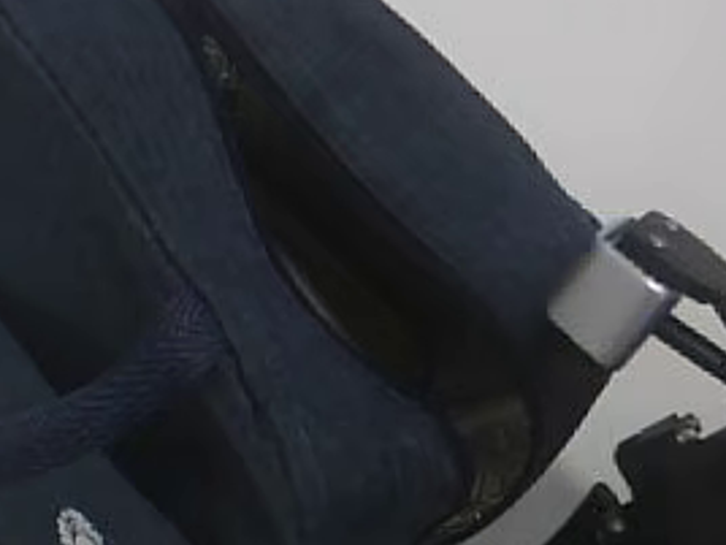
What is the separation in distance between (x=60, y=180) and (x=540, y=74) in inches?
15.10

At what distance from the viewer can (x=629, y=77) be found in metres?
0.664

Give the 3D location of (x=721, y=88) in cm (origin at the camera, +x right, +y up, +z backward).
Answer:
(17.1, 8.8, -67.2)

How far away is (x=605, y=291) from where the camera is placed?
1.118ft

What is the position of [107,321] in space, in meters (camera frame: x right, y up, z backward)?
(-0.060, -0.012, -0.310)

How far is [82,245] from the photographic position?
309 millimetres

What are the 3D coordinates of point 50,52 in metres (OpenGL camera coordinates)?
(-0.073, 0.052, -0.307)

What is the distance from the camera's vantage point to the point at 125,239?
298 mm

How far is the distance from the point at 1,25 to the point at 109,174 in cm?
4.8

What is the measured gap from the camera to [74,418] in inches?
11.28

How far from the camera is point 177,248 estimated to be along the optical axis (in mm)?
291

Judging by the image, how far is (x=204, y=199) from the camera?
0.989 feet

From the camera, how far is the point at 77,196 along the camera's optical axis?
0.306 m

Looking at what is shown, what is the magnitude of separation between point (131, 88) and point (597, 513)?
18.0 centimetres

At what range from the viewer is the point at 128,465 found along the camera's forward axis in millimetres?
318
